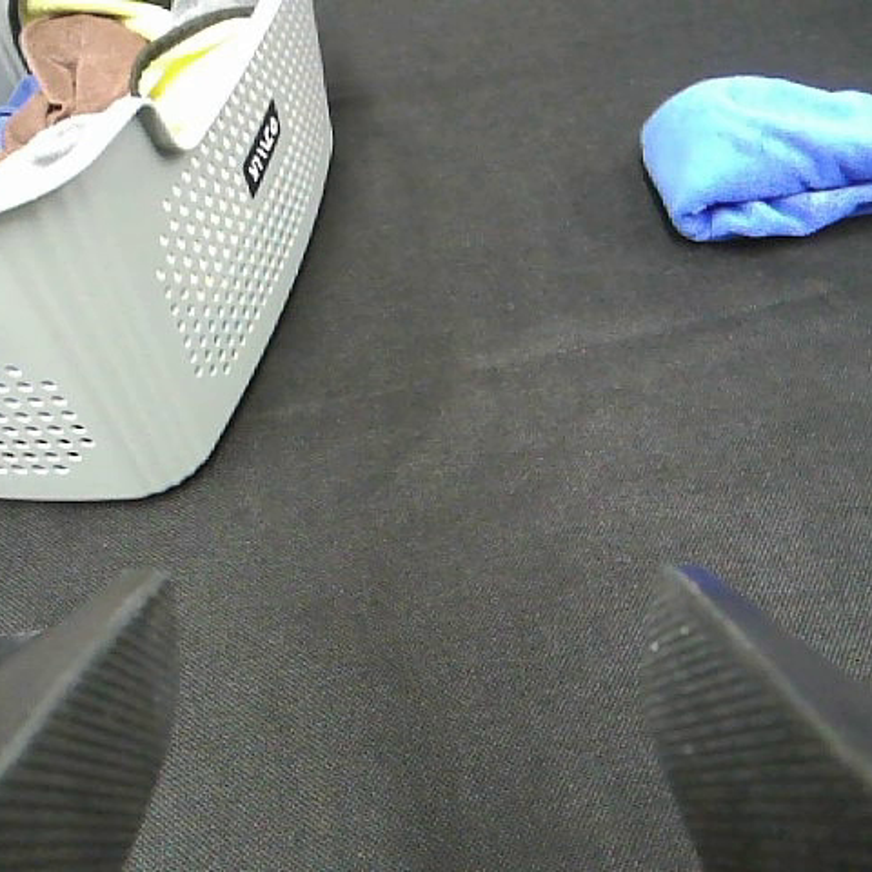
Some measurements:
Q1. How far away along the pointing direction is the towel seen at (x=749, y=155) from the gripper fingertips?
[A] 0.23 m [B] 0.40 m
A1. [B] 0.40 m

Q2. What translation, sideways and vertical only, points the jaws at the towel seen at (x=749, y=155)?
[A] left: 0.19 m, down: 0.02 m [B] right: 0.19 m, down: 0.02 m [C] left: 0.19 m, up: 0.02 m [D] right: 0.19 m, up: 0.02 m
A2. [D] right: 0.19 m, up: 0.02 m

